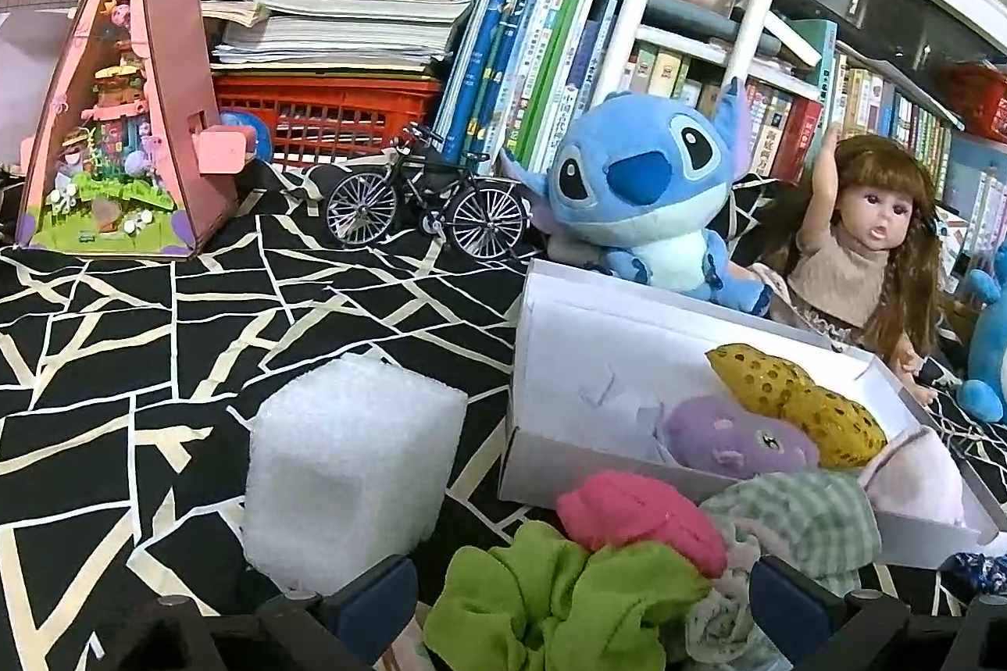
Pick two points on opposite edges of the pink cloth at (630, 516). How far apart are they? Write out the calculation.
True span ≈ 4.8 cm
Edge pixels: (557, 500), (720, 536)
Apparent span = √((720 - 557)² + (536 - 500)²) = 167 px
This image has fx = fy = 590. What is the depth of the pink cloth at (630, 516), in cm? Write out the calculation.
Depth = focal length × true span / apparent span = 590 × 4.8 / 167 = 17.0 cm
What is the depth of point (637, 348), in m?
0.395
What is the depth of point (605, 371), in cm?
35.5
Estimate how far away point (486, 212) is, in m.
0.474
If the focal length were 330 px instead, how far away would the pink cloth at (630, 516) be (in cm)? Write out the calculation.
Depth = focal length × true span / apparent span = 330 × 4.8 / 167 = 9.5 cm
